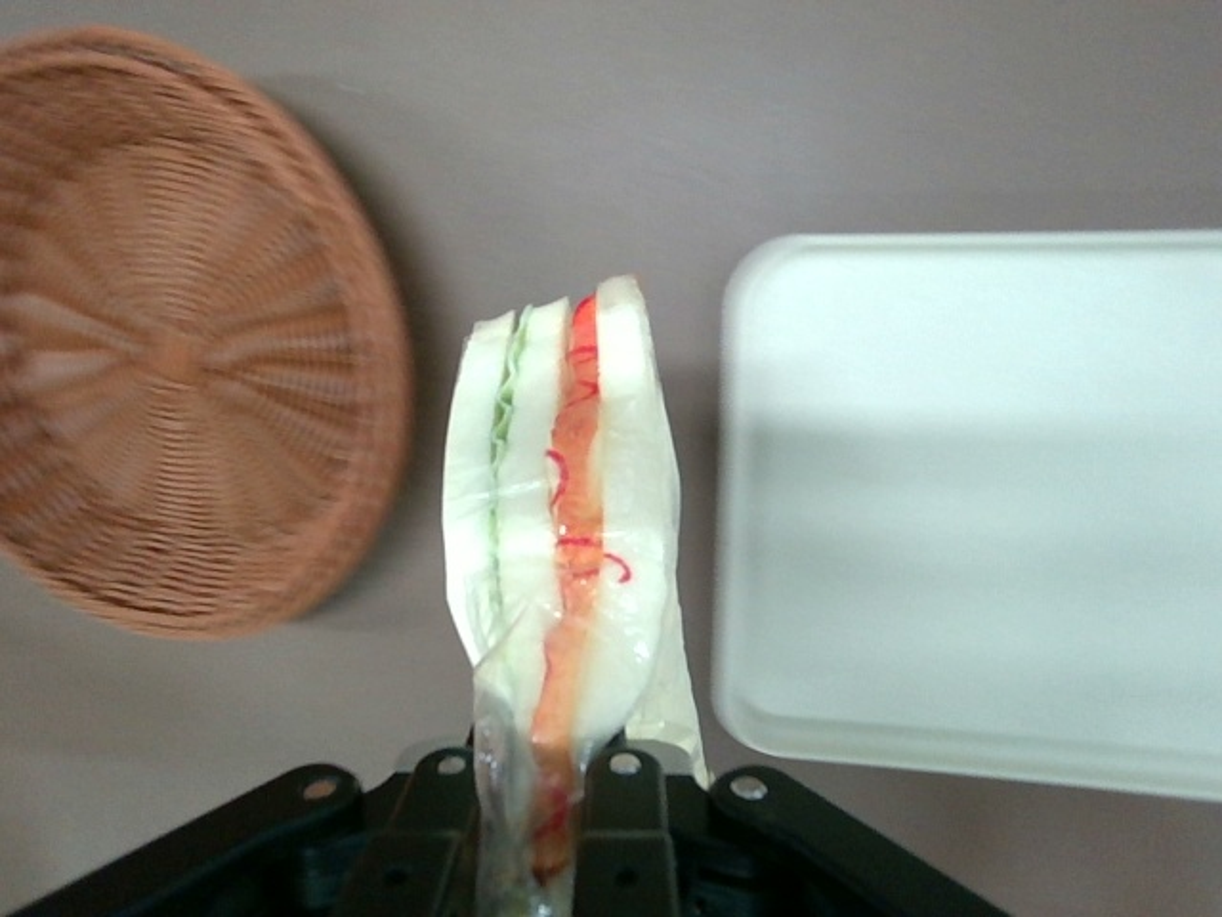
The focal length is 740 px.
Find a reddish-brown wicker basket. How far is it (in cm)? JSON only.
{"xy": [205, 411], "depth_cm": 40.4}
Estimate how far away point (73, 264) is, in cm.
39.7
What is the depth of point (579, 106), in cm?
34.5
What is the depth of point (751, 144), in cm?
33.5
